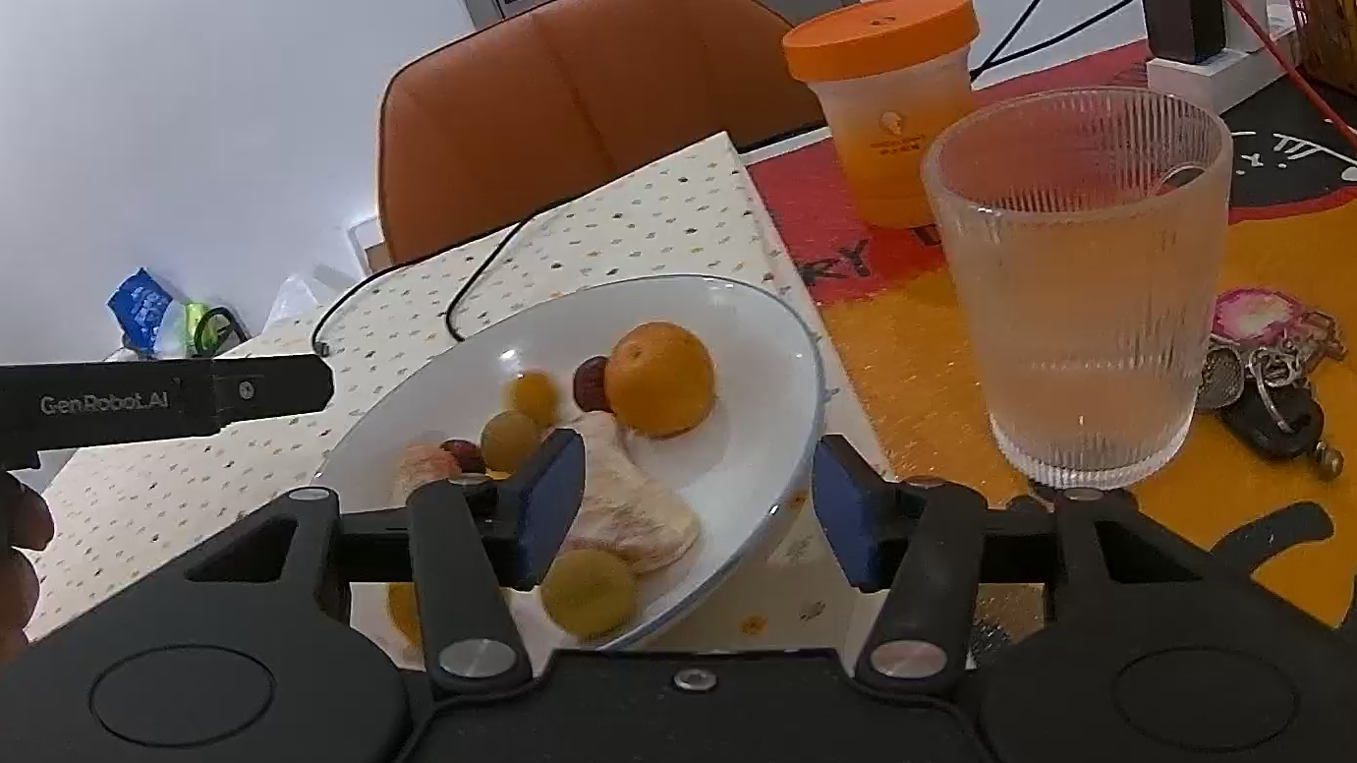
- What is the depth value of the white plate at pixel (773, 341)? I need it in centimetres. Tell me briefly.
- Roughly 26 centimeters.
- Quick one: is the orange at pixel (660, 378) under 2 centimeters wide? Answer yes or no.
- No
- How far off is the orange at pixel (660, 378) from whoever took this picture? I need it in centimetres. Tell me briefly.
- 26 centimeters from the camera.
